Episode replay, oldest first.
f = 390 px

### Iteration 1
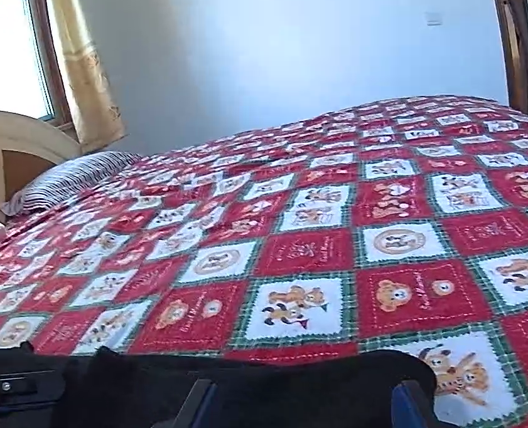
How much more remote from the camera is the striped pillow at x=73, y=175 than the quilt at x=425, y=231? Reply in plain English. The depth gap between the quilt at x=425, y=231 and the farther striped pillow at x=73, y=175 is 107.7 cm.

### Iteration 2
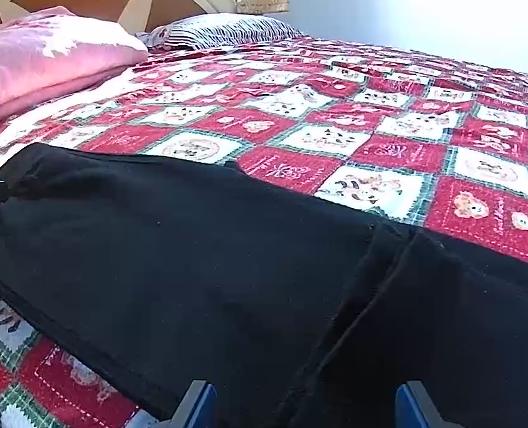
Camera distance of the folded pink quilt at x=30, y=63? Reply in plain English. The folded pink quilt at x=30, y=63 has a depth from the camera of 68.0 cm.
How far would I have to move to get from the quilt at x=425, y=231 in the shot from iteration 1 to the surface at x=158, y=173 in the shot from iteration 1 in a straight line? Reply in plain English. The segment joining the quilt at x=425, y=231 in the shot from iteration 1 and the surface at x=158, y=173 in the shot from iteration 1 has a length of 94.0 cm.
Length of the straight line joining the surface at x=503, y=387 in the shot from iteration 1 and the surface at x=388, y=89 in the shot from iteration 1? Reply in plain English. The vector from the surface at x=503, y=387 in the shot from iteration 1 to the surface at x=388, y=89 in the shot from iteration 1 has a length of 236.5 cm.
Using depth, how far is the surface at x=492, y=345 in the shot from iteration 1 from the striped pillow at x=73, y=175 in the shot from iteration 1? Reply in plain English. The straight-line distance between the surface at x=492, y=345 in the shot from iteration 1 and the striped pillow at x=73, y=175 in the shot from iteration 1 is 157.7 cm.
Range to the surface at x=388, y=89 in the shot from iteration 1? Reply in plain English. The surface at x=388, y=89 in the shot from iteration 1 is at a depth of 225.4 cm.
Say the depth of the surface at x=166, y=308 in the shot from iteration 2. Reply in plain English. Looking through the camera, the surface at x=166, y=308 in the shot from iteration 2 is about 17.8 cm away.
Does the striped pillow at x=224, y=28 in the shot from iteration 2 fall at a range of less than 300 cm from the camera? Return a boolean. True
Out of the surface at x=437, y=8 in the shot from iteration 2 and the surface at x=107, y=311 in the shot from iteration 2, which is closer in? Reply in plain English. Weighing the surface at x=437, y=8 in the shot from iteration 2 against the surface at x=107, y=311 in the shot from iteration 2 for camera distance, the nearer is the surface at x=107, y=311 in the shot from iteration 2.
